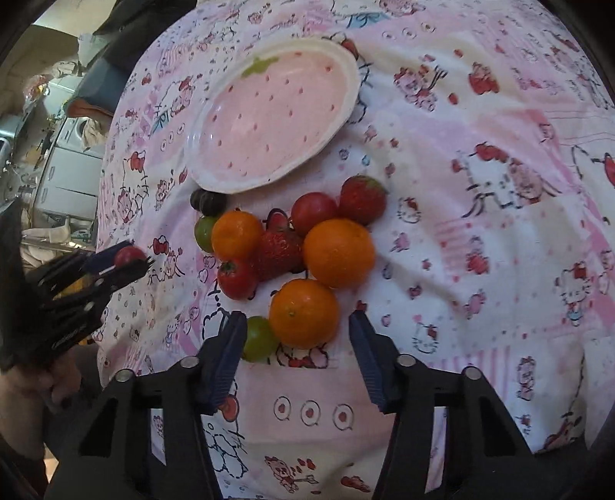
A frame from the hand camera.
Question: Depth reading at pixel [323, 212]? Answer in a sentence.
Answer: Judging by eye, pixel [323, 212] is 150 millimeters from the camera.

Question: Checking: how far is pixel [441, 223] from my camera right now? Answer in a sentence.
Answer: Measured from the camera, pixel [441, 223] is 120 millimeters away.

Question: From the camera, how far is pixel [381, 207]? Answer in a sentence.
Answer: Pixel [381, 207] lies at roughly 137 millimeters from the camera.

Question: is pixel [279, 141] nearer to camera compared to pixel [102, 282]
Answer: no

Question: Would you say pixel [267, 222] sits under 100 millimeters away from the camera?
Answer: no

